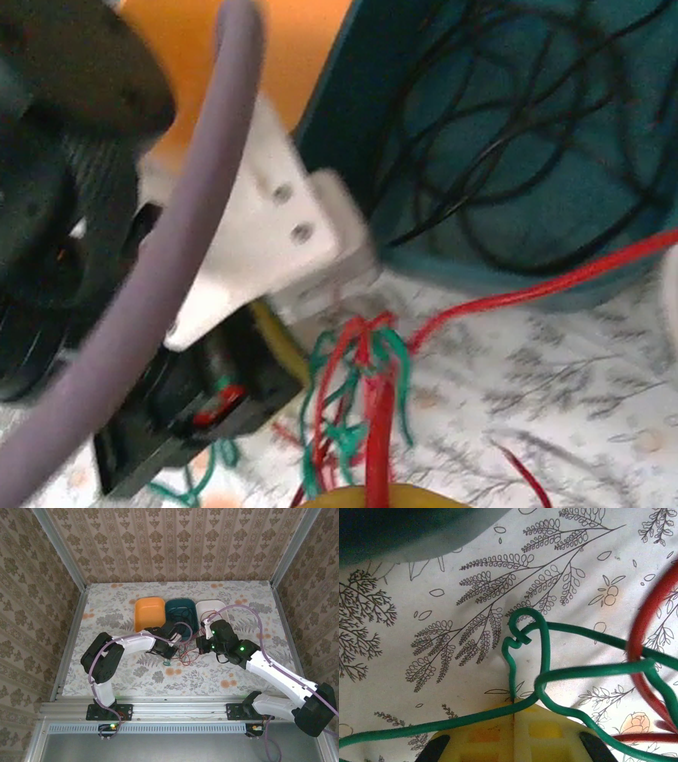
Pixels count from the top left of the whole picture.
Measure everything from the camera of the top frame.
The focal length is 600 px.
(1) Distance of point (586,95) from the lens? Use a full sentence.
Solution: In camera coordinates, point (586,95) has a depth of 29.5 centimetres.
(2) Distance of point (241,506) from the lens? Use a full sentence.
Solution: In camera coordinates, point (241,506) has a depth of 28.5 centimetres.
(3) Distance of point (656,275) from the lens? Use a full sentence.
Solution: In camera coordinates, point (656,275) has a depth of 25.4 centimetres.
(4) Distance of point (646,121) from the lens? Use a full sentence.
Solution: In camera coordinates, point (646,121) has a depth of 27.8 centimetres.
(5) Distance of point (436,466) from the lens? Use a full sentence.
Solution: In camera coordinates, point (436,466) has a depth of 25.8 centimetres.
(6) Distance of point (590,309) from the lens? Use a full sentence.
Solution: In camera coordinates, point (590,309) has a depth of 26.0 centimetres.
